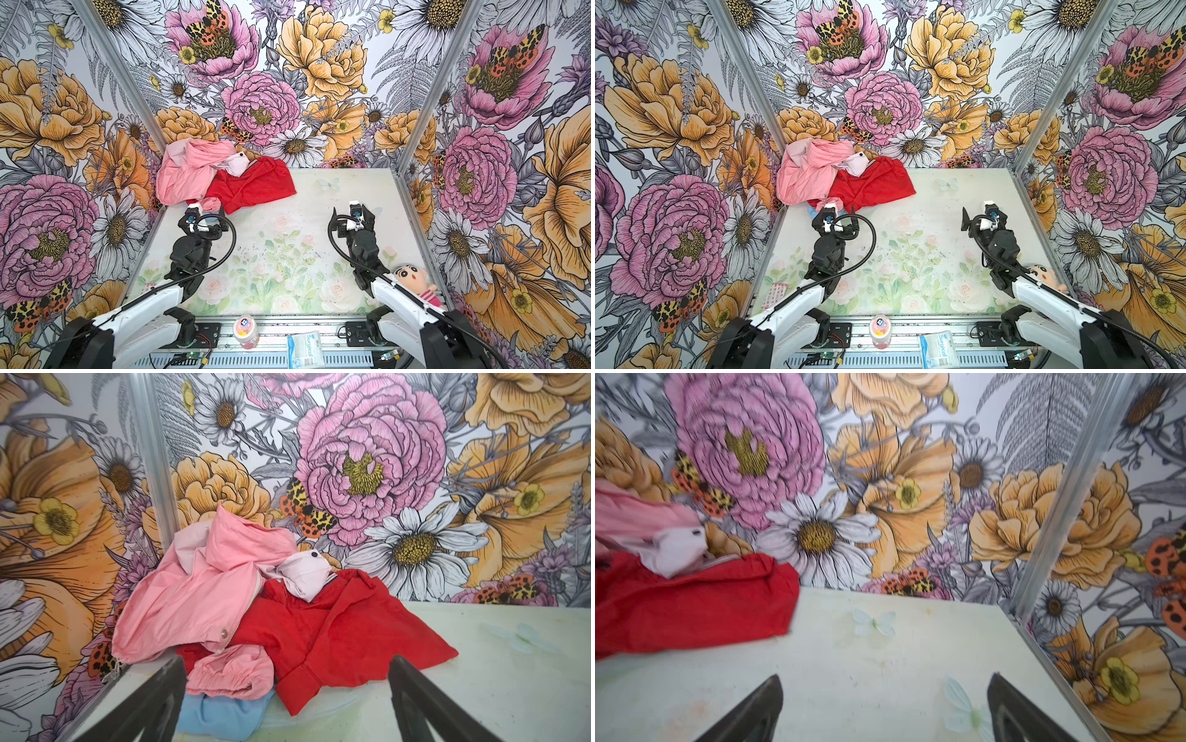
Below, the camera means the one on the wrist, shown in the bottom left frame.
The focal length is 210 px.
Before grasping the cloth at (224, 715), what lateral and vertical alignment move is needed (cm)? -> left 7.8 centimetres and down 19.8 centimetres
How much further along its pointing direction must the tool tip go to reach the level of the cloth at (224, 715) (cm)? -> 8.4 centimetres
